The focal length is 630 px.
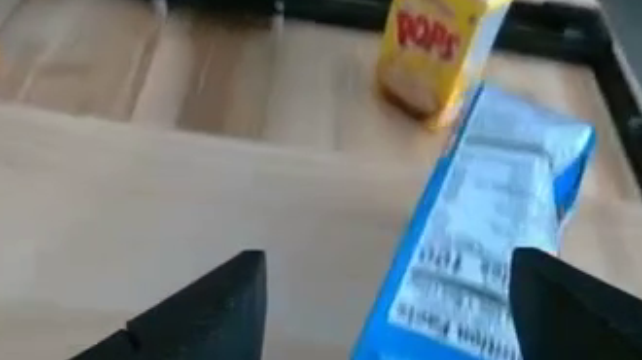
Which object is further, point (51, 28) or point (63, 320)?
point (51, 28)

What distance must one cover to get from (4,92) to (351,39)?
29.5cm

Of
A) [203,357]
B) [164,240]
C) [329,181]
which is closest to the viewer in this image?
[203,357]

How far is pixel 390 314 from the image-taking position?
13.7cm

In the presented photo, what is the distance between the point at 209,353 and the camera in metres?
0.077

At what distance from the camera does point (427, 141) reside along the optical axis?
507 millimetres

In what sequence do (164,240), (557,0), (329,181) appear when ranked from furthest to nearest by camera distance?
(557,0) > (329,181) > (164,240)

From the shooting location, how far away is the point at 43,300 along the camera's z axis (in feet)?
0.686

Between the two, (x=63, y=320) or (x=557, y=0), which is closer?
(x=63, y=320)

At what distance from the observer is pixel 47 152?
0.823 feet

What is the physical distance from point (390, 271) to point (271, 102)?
1.236ft

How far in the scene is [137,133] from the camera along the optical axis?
0.265m

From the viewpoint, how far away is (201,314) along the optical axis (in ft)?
0.256

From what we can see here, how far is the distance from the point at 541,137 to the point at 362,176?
0.099m

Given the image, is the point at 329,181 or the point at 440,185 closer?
the point at 440,185

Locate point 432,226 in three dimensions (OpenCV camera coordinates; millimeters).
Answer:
(28, 11, 155)

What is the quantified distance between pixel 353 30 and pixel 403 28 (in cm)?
11.7

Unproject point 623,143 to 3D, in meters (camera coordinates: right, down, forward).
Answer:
(0.261, -0.032, 0.537)

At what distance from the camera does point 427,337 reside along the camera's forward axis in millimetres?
134

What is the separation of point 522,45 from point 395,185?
40.0 cm

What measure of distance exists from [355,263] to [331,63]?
0.343 m

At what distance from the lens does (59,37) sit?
522 millimetres

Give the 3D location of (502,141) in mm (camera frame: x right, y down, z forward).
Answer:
(52, -11, 179)
